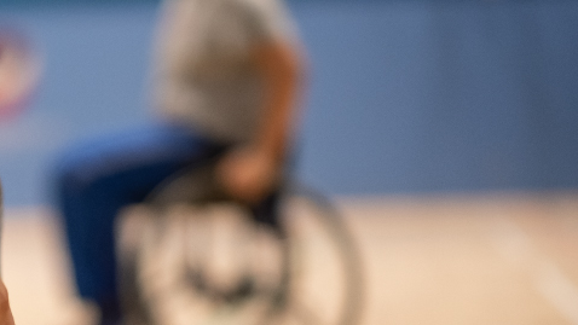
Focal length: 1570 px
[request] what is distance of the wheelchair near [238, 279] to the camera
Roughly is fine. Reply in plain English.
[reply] From the viewpoint of this photo, the wheelchair near [238, 279] is 13 ft away.
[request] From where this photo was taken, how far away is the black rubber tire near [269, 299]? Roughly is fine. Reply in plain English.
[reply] From the viewpoint of this photo, the black rubber tire near [269, 299] is 13 ft away.
